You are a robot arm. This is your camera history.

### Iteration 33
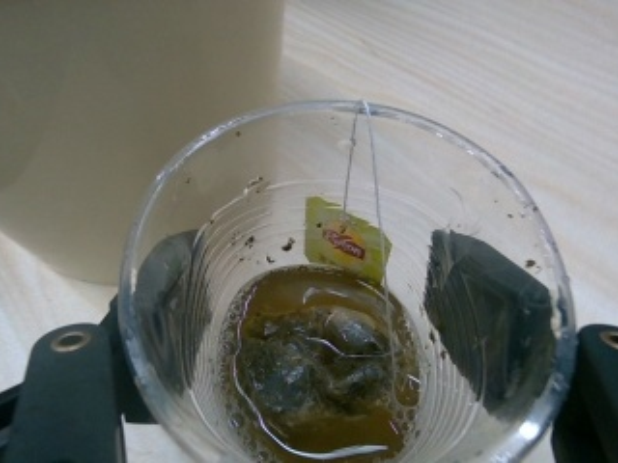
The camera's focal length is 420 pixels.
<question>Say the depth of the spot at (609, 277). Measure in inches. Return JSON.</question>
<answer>{"answer_in": 7.5}</answer>
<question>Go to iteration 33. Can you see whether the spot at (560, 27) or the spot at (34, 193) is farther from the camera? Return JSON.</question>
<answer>{"answer": "spot at (560, 27)"}</answer>
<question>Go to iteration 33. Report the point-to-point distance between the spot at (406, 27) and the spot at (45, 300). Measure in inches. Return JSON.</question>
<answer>{"answer_in": 10.7}</answer>

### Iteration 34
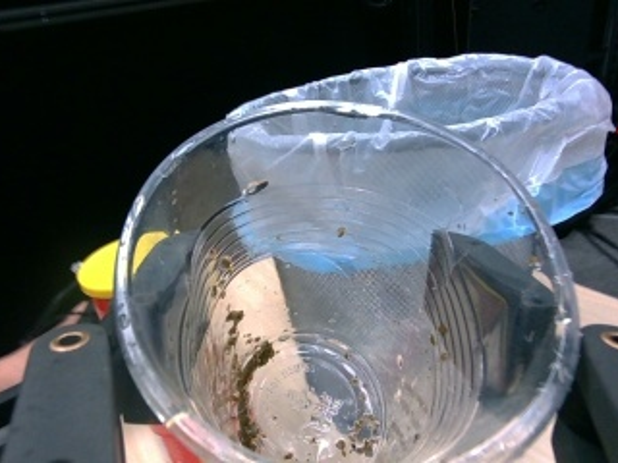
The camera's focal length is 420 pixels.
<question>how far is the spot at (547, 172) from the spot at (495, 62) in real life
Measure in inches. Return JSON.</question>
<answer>{"answer_in": 6.7}</answer>
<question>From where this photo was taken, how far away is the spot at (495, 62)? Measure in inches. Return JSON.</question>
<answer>{"answer_in": 13.7}</answer>
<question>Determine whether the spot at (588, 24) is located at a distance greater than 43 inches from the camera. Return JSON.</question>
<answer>{"answer": true}</answer>
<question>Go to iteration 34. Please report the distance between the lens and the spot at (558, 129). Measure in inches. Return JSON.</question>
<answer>{"answer_in": 8.6}</answer>
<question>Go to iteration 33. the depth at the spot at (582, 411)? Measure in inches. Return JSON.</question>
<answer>{"answer_in": 2.5}</answer>
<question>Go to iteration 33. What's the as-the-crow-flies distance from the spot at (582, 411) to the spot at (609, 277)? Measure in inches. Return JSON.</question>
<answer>{"answer_in": 6.1}</answer>
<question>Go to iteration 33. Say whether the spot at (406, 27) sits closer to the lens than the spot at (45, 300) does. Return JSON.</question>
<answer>{"answer": false}</answer>
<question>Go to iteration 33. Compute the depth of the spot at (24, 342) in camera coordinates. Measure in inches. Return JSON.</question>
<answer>{"answer_in": 6.2}</answer>
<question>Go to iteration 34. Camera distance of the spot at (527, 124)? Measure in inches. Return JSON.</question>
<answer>{"answer_in": 8.3}</answer>
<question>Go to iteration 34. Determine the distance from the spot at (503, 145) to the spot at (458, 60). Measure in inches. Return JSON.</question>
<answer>{"answer_in": 7.8}</answer>
